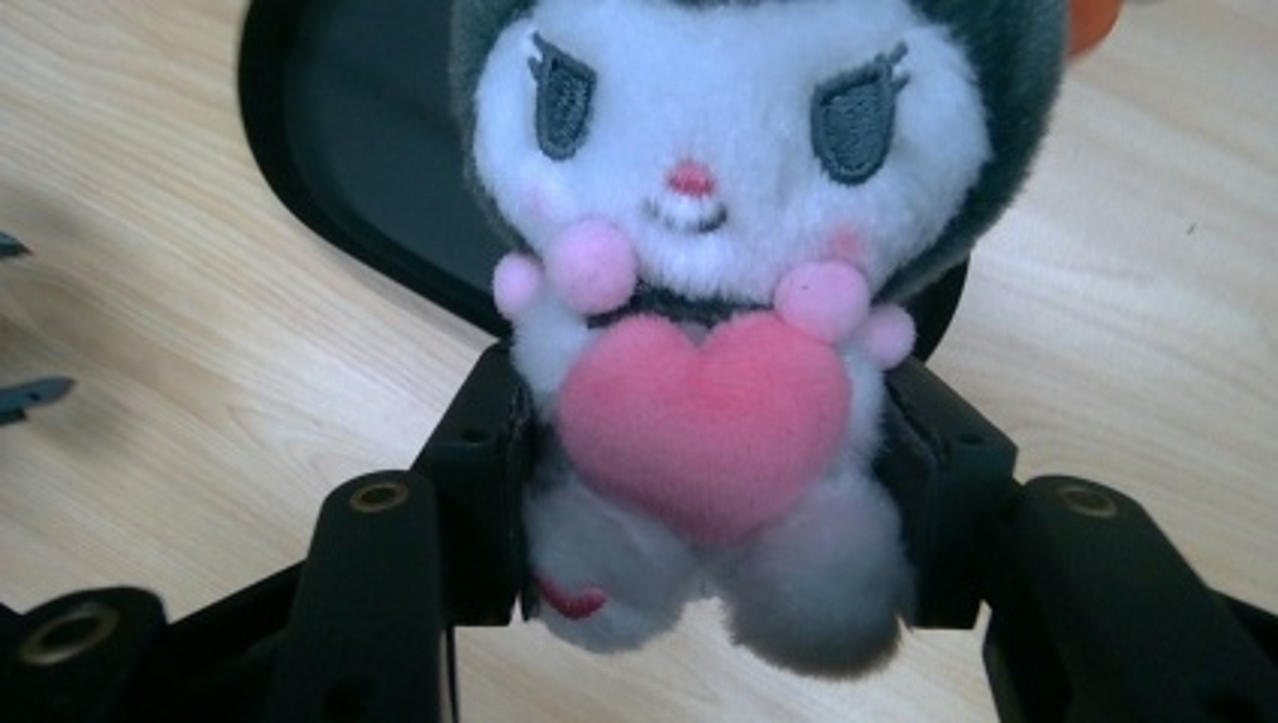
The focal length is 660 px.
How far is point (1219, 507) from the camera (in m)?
0.247
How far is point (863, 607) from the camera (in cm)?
7.3
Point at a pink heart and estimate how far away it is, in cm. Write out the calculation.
Pixel: (703, 429)
Endpoints: (589, 350), (818, 472)
Size in pixels = √((818 - 589)² + (472 - 350)²) = 259 px
True size ≈ 3.0 cm
Depth = focal length × true size / size in pixels = 660 × 3.0 / 259 = 7.6 cm
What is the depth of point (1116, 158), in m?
0.249
